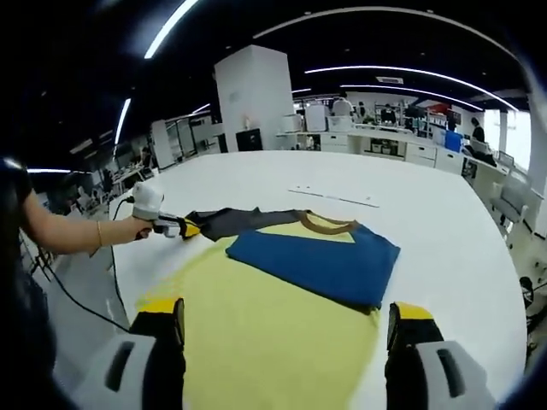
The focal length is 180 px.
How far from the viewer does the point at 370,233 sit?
349 mm

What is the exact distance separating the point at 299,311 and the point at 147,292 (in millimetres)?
301

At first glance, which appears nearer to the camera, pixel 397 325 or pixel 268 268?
pixel 397 325

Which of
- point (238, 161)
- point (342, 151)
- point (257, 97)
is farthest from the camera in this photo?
point (257, 97)

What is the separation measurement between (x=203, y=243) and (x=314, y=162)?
686 millimetres

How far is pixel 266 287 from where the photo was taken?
274mm

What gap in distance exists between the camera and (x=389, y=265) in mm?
261

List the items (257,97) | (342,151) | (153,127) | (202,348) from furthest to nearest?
(153,127)
(257,97)
(342,151)
(202,348)

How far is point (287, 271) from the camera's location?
29.5 centimetres

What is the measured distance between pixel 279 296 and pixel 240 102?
3.197 meters

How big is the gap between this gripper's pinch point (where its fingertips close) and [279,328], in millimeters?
123

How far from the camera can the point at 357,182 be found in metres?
0.603

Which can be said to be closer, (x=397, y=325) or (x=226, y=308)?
(x=397, y=325)

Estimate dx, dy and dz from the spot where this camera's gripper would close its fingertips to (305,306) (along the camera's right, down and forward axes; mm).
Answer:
(21, 69, 109)

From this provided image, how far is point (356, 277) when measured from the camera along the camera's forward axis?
0.257 m

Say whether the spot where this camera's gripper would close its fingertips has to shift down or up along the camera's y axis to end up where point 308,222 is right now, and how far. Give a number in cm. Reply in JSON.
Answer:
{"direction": "up", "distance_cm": 4.8}

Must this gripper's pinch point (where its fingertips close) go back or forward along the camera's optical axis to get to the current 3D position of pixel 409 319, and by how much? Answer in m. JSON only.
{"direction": "back", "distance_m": 0.056}

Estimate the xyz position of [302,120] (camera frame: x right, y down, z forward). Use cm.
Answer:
(30.7, -151.3, 246.4)

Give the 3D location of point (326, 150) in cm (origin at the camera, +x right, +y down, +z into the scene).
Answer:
(58.9, -93.9, 229.4)

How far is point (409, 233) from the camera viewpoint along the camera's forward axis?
33.1 centimetres

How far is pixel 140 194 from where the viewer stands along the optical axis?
0.903ft

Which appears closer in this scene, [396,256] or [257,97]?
[396,256]

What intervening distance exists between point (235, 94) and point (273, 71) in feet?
2.751

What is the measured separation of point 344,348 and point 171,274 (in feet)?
1.123

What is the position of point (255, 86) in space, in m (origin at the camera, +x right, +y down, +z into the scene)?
(-0.442, -2.176, 2.347)

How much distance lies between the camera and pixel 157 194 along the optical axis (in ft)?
1.017

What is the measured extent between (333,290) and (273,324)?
0.326 ft
